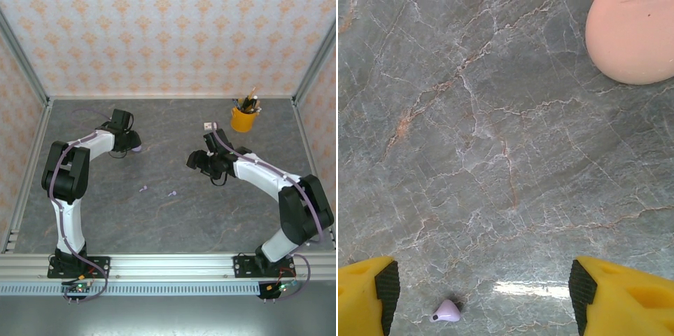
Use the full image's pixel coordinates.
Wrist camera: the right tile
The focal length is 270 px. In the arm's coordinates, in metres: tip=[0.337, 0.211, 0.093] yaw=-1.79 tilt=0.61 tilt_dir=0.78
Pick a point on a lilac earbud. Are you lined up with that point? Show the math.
Lilac earbud: at (446, 311)
Where the gripper would land if lowered vertically: (550, 210)
Error right in the image ≈ -0.068 m
Error up in the image ≈ -0.081 m
Image right, in the arm's axes = (cos(yaw), sin(yaw)) = (cos(-1.79), sin(-1.79)) = (-0.217, -0.976)
Image up, in the arm's axes = (-sin(yaw), cos(yaw)) = (0.976, -0.217)
Move = error right × image right + error up × image up = -0.068 × (-0.217, -0.976) + (-0.081) × (0.976, -0.217) = (-0.064, 0.084) m
New position = tip + move = (0.337, 0.211) + (-0.064, 0.084) = (0.273, 0.295) m
Length of the move = √((-0.064)² + 0.084²) = 0.106 m
Lined up (within 0.02 m)? 0.106 ≥ 0.02, so no
